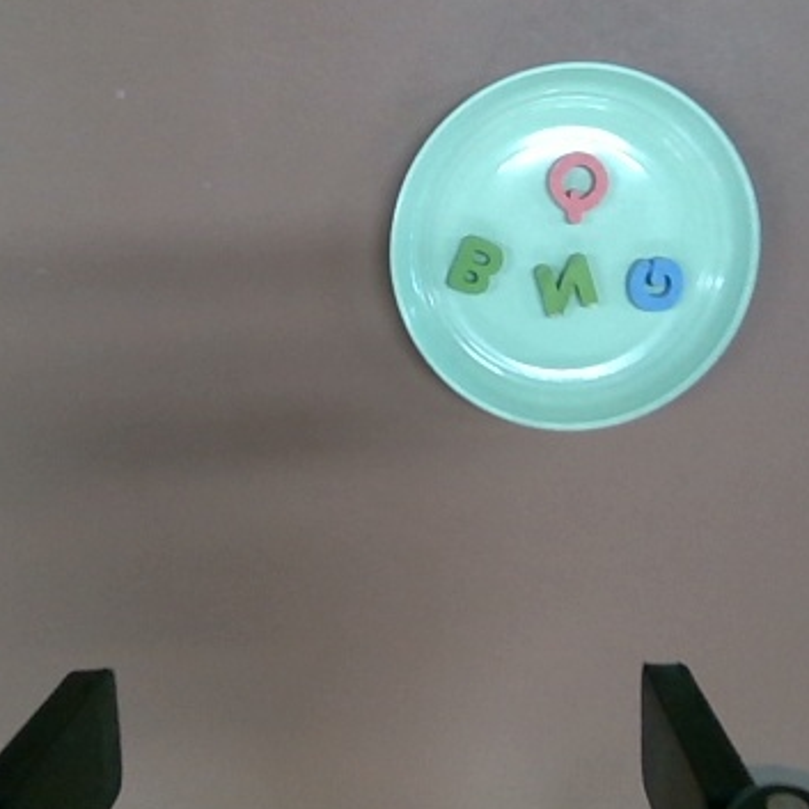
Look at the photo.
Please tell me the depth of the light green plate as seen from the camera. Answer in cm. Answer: about 50.5cm
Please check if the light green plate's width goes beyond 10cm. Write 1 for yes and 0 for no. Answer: 1
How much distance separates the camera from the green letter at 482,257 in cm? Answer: about 49.5cm
